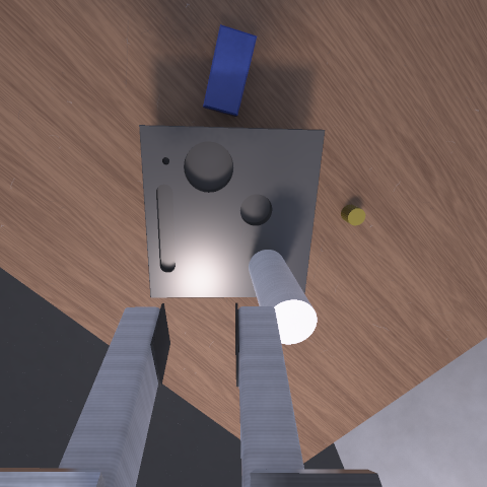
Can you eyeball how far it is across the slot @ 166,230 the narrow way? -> 10 millimeters
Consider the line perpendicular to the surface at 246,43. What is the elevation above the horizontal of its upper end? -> 90°
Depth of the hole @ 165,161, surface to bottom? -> 6 millimeters
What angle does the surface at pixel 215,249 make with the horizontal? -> 0°
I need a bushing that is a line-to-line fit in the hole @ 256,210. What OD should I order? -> 20 millimeters
